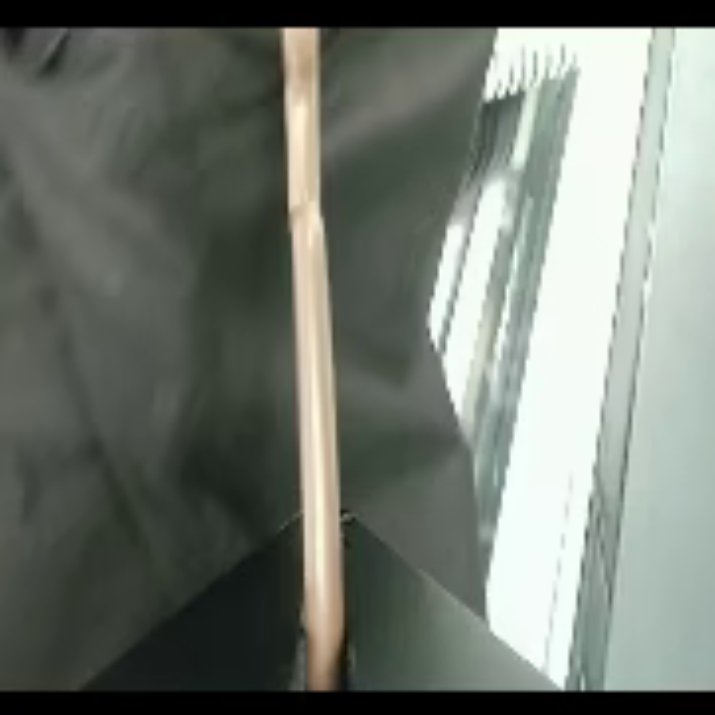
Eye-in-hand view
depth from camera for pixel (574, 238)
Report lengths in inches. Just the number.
20.3

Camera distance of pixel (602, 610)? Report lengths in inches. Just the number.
16.4

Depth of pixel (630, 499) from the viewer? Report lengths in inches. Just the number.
17.6

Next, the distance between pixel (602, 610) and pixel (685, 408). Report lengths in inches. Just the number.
4.6

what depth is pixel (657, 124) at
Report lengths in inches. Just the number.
22.2

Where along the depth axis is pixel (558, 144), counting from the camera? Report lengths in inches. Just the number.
21.4

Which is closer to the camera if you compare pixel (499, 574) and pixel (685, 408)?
pixel (499, 574)

